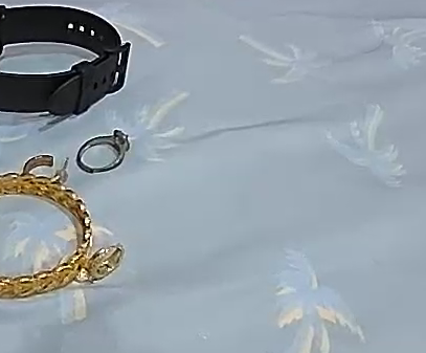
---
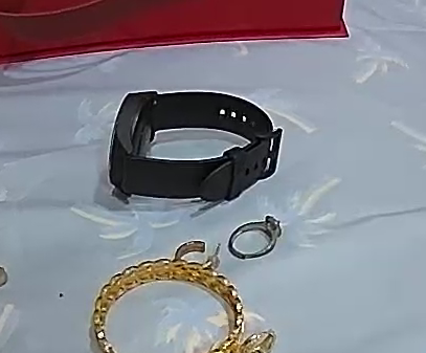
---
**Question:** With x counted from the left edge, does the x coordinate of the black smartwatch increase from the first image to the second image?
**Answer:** yes

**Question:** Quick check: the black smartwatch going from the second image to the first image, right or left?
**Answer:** left

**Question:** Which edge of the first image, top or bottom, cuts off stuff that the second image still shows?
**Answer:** top

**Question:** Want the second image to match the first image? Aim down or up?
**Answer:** down

